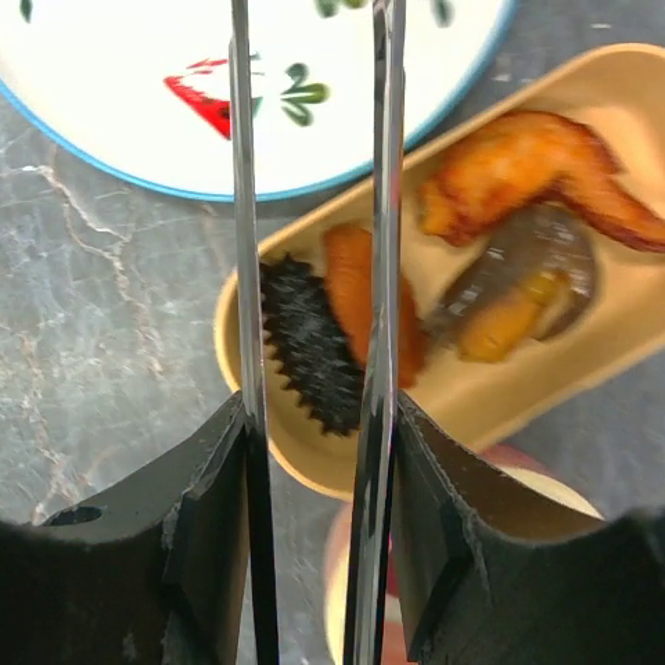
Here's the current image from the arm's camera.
With respect to the gripper tips, the lateral displacement of the plate at pixel [107, 68] is 3 in to the left.
For the fingertips to be even with the plate at pixel [107, 68], the arm must advance 5 in.
